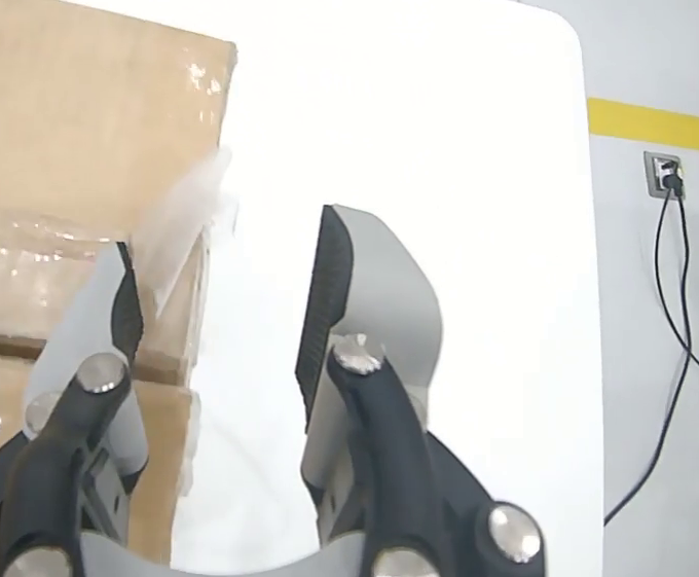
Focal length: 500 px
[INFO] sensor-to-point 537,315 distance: 42.0 cm.
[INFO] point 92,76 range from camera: 15.4 cm.
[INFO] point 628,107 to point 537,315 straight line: 113.0 cm.
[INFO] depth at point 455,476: 8.2 cm.
